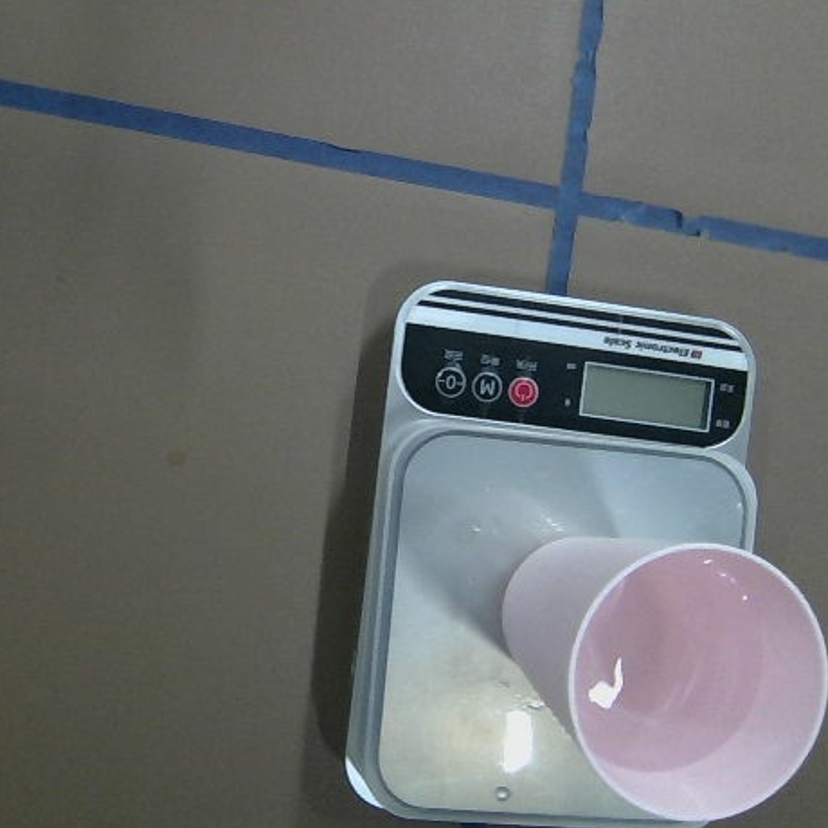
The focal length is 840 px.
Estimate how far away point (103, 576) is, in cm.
33.1
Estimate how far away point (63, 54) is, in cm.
32.7
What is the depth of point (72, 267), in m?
0.328
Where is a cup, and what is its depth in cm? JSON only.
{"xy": [677, 657], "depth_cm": 29.1}
